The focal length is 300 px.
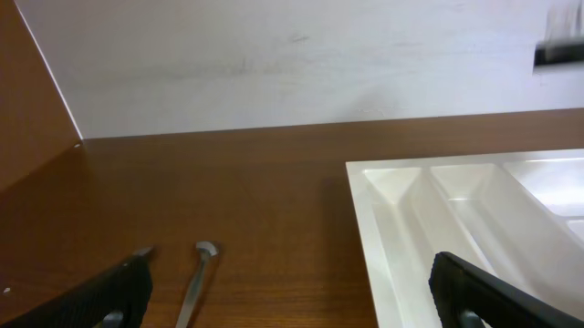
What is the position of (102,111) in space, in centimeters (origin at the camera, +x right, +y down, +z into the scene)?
(-40.4, -11.3, 62.3)

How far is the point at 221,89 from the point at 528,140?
1.810ft

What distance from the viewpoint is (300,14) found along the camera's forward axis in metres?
0.518

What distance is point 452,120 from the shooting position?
1.866 feet

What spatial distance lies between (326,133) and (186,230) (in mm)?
317

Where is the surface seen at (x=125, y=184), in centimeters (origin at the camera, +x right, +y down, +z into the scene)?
(-27.2, 3.2, 47.8)

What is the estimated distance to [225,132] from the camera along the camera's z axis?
2.040 feet

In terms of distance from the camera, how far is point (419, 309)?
0.841ft

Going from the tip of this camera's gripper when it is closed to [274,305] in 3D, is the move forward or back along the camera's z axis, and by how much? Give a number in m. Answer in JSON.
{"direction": "forward", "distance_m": 0.176}

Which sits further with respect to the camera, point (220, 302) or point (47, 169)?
point (47, 169)

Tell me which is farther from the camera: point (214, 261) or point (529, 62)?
point (529, 62)

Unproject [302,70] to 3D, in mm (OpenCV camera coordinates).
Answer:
(17, -180, 564)

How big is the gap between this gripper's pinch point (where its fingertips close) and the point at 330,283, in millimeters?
211

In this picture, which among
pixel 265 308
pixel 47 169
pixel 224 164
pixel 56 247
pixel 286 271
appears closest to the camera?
pixel 265 308

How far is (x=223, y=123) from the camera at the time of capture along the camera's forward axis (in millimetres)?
623

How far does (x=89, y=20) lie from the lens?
21.24 inches

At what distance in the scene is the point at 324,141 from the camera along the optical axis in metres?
0.544

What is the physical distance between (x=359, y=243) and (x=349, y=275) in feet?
0.148

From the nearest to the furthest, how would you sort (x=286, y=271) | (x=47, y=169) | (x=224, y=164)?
(x=286, y=271) → (x=224, y=164) → (x=47, y=169)

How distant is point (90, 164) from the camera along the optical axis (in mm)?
552

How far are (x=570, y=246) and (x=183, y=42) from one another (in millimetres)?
610

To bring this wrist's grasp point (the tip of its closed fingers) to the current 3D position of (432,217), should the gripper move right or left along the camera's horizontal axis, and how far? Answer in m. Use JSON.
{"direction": "right", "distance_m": 0.154}

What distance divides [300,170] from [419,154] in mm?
192

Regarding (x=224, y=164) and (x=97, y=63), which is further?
(x=97, y=63)

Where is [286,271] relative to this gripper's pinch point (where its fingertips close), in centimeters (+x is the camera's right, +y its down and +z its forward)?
(-0.6, 7.6, 20.7)

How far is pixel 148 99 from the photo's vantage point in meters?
0.606

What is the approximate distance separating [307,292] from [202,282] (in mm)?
107
